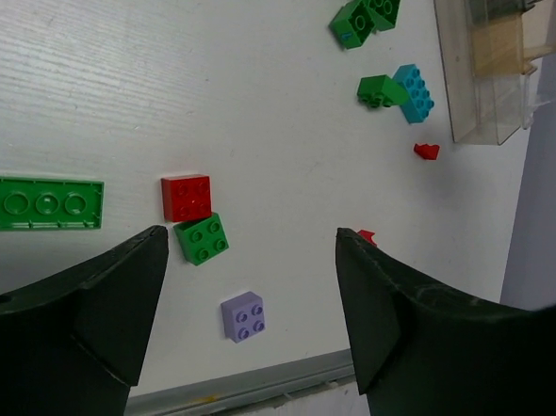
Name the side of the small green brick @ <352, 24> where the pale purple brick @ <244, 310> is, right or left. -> left
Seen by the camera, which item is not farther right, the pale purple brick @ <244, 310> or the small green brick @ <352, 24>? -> the pale purple brick
